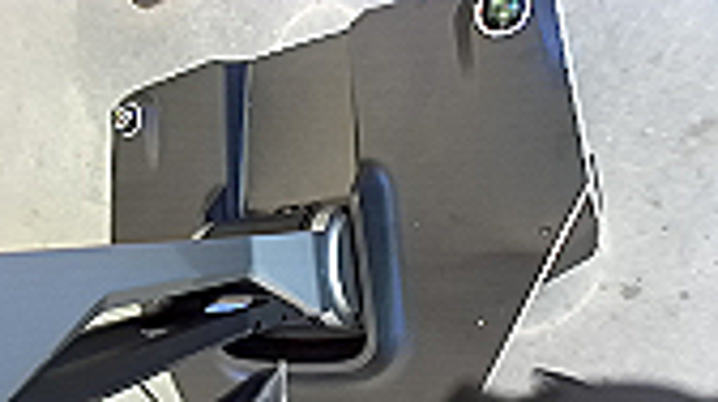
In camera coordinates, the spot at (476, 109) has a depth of 0.407 m.
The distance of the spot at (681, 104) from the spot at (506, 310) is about 0.451 m.
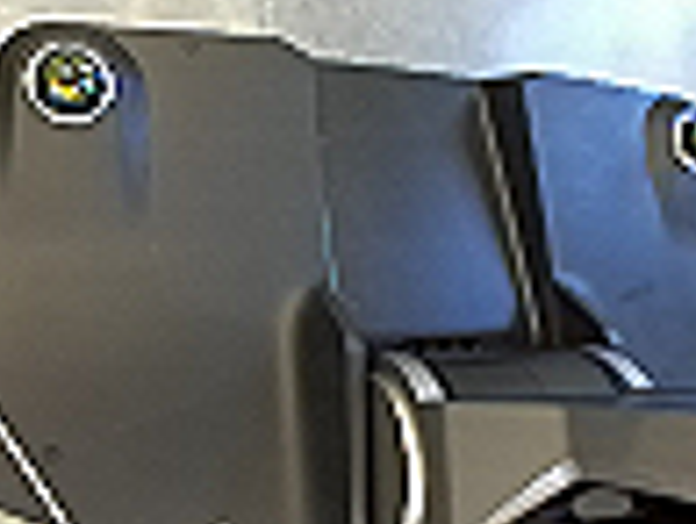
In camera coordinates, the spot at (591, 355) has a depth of 0.447 m.
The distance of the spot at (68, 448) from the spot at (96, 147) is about 0.191 m.
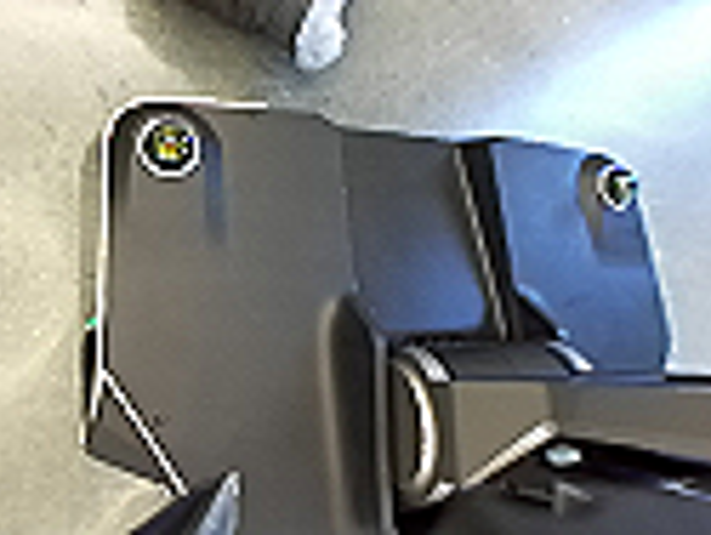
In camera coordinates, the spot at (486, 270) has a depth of 0.617 m.
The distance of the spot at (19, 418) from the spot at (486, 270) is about 0.619 m.
